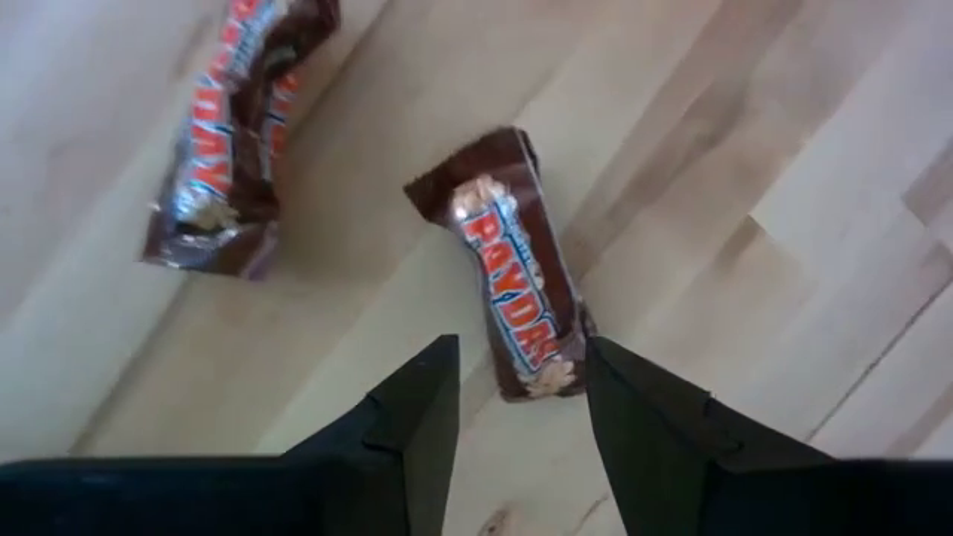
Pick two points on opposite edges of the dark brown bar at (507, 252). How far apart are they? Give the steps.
Actual span ≈ 9.1 cm
Edges: (458, 149), (575, 393)
Span in the image = √((575 - 458)² + (393 - 149)²) = 271 px
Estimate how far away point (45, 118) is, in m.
0.147
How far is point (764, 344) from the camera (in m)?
0.187
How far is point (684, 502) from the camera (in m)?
0.065
